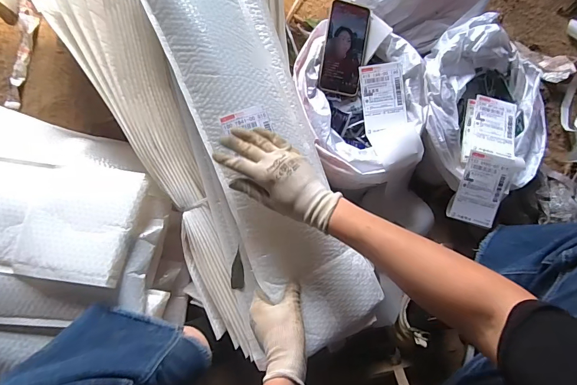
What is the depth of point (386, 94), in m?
0.657
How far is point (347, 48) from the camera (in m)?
0.652
